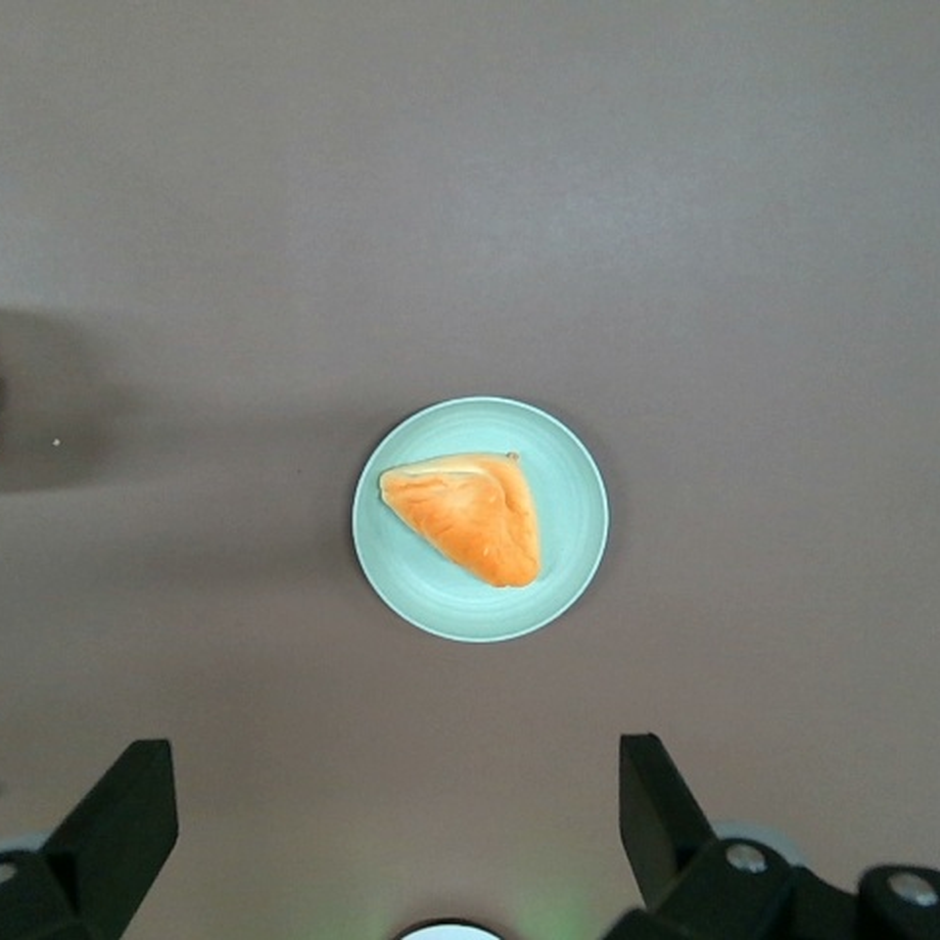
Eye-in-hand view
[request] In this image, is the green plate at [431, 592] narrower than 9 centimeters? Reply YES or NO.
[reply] NO
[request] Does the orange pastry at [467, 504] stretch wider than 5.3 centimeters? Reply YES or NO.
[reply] YES
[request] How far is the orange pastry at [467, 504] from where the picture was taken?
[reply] 56.8 centimeters
